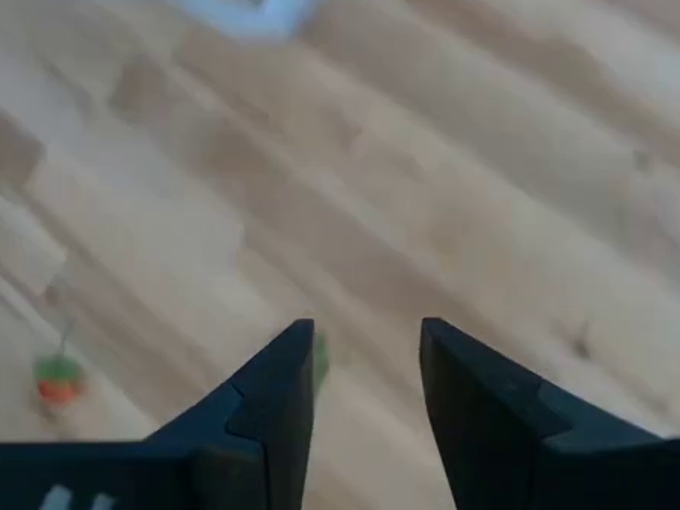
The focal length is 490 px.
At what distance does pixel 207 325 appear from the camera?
0.893 feet

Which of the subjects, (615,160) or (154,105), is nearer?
(615,160)

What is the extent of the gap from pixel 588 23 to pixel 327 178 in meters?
0.140

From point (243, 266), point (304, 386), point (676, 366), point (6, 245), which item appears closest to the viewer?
point (304, 386)

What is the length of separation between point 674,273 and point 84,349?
313 millimetres

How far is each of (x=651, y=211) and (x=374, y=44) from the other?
0.495 ft

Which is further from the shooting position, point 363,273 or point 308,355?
point 363,273

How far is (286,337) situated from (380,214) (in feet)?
0.532

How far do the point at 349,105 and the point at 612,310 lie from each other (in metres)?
0.157

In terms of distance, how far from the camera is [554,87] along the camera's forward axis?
0.230 metres

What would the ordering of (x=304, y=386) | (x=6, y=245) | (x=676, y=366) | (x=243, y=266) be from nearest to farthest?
(x=304, y=386)
(x=676, y=366)
(x=243, y=266)
(x=6, y=245)

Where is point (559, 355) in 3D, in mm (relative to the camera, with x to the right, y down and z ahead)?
(100, 46, 227)

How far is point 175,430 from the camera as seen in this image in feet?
0.197

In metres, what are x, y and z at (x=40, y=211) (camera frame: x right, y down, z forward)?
(-0.187, -0.027, 0.300)

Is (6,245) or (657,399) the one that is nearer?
(657,399)

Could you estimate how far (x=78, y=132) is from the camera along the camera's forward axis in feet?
0.959

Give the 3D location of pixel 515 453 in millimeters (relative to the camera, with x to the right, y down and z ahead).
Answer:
(23, 26, 65)

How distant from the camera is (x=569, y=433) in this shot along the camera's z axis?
2.40 inches

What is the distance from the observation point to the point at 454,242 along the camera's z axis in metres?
0.240

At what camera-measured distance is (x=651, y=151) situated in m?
0.220

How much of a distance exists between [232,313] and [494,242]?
141 millimetres

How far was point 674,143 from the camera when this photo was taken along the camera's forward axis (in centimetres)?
21.8

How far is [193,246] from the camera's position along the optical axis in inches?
10.80
